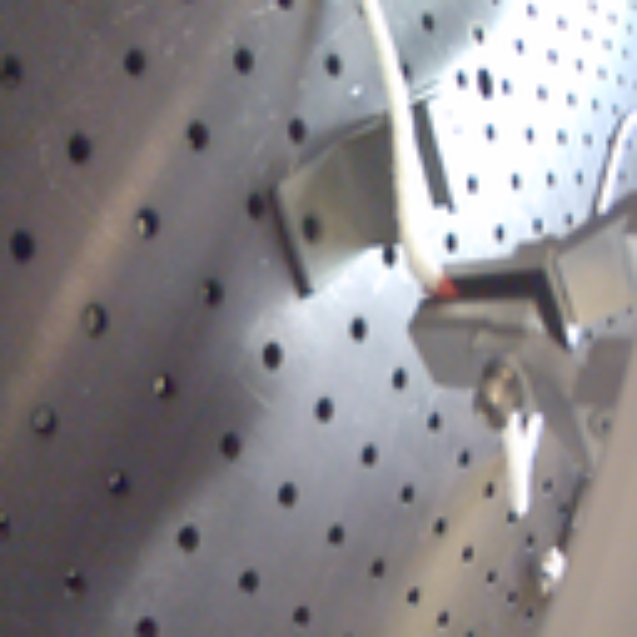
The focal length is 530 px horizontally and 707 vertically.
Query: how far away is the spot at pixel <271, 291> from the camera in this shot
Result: 160 millimeters
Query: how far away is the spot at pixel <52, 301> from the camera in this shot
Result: 122 millimeters
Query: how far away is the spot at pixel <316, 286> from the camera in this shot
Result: 165 millimeters
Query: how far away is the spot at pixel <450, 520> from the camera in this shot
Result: 214 millimeters
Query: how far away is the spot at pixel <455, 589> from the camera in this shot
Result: 219 millimeters
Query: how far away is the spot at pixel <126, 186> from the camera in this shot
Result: 133 millimeters
